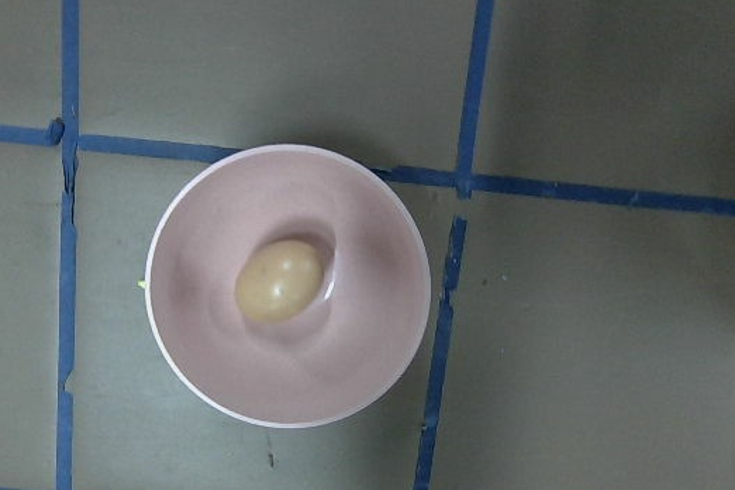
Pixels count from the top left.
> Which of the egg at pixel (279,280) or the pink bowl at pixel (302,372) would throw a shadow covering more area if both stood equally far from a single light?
the pink bowl
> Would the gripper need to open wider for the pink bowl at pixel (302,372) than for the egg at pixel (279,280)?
yes
